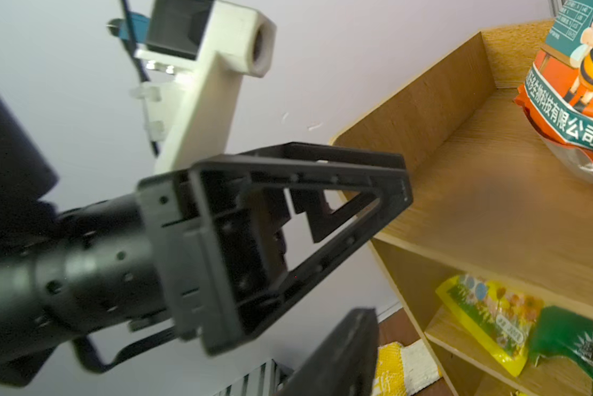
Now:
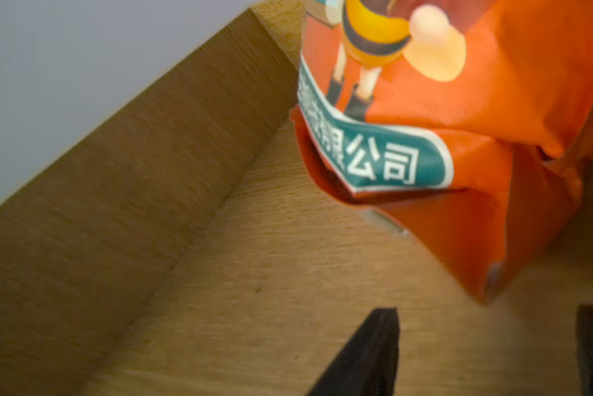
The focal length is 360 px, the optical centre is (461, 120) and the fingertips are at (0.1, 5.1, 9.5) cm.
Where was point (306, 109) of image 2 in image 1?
[538, 101]
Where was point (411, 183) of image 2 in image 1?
out of view
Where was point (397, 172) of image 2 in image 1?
[588, 138]
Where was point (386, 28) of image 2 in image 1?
out of view
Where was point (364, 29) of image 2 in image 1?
[591, 74]
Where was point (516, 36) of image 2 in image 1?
out of view
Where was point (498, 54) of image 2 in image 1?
out of view
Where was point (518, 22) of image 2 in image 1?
out of view
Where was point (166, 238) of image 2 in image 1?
[418, 151]
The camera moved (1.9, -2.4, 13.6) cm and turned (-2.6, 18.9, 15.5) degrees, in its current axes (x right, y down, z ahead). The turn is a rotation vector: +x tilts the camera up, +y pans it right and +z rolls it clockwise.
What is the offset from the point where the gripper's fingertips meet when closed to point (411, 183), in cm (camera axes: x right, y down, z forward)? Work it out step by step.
Match in image 1: out of view, so can't triangulate
Depth by eye ≈ 10.3 cm
Right of the camera = (x - centre x) × depth / focal length = (411 - 461) × 10.3 / 360 = -1.4 cm
Down from the camera = (y - centre y) × depth / focal length = (183 - 120) × 10.3 / 360 = 1.8 cm
From the fingertips = (right, down, depth) - fingertips = (-1.4, 1.8, 10.3) - (0.1, 5.1, 9.5) = (-1.5, -3.3, 0.8) cm
Between the fingers? no
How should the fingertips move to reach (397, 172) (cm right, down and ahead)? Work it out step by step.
Match in image 1: (588, 138)
Lens distortion: small
Without the rotation = (588, 138) rotated by (2.6, -18.9, -15.5) degrees = (464, 104)
Shift in y = 104 - 172 = -68 px
Pixels from centre = 104 - 120 = -16 px
Depth = (focal length × move down - pixels from centre × move ahead) / shift = (360 × (-2.4) - (-16) × 13.6) / (-68) = (-864 - (-217.6)) / (-68) = -646.4 / (-68) = 9.5 cm
Right of the camera = (x - centre x) × depth / focal length = (397 - 461) × 9.5 / 360 = -1.7 cm
Down from the camera = (y - centre y) × depth / focal length = (172 - 120) × 9.5 / 360 = 1.4 cm
From the fingertips = (right, down, depth) - fingertips = (-1.7, 1.4, 9.5) - (0.1, 5.1, 9.5) = (-1.8, -3.7, 0.0) cm
Between the fingers? no
